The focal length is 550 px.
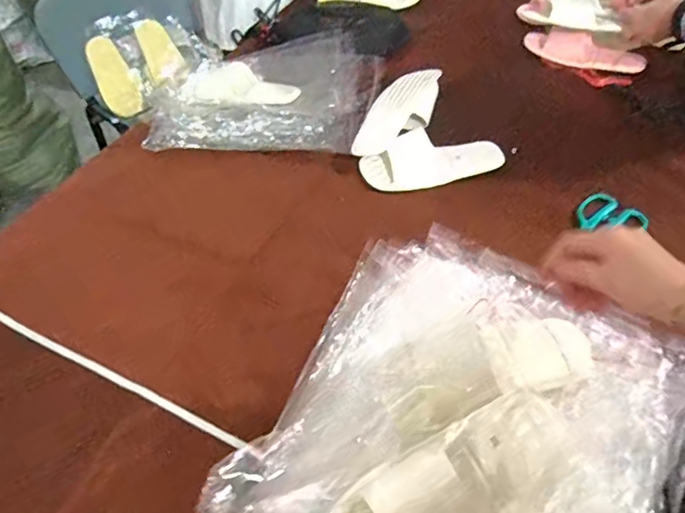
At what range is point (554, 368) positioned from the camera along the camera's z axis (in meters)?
0.609

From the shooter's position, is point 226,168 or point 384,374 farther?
point 226,168

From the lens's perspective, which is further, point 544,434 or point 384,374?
point 384,374

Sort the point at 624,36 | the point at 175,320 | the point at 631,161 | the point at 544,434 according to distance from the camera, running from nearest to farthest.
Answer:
the point at 544,434
the point at 175,320
the point at 631,161
the point at 624,36

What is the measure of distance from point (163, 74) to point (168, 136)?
2.286 feet

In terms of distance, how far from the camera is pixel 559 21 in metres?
1.110

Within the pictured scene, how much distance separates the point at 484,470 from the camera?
511mm

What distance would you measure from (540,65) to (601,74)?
11.4cm

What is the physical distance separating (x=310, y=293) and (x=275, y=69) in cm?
54.5

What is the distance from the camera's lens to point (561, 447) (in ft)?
1.702

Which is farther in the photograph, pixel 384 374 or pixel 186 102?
pixel 186 102

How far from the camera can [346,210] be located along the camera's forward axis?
2.796 ft

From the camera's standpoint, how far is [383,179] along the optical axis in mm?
887

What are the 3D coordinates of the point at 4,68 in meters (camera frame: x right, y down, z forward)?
(-1.158, -0.645, 1.891)

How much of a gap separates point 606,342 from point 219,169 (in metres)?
0.666

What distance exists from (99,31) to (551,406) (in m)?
1.608

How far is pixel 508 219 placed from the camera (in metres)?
0.868

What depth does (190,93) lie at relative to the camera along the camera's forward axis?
1.059 meters

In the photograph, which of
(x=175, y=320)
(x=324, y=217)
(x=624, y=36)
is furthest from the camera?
(x=624, y=36)

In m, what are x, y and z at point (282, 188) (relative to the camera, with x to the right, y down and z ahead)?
(-0.100, -0.115, 0.930)

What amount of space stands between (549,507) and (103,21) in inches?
65.44

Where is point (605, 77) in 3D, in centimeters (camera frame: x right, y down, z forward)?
(49.1, -33.5, 103.1)

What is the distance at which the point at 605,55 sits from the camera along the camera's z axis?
1078mm
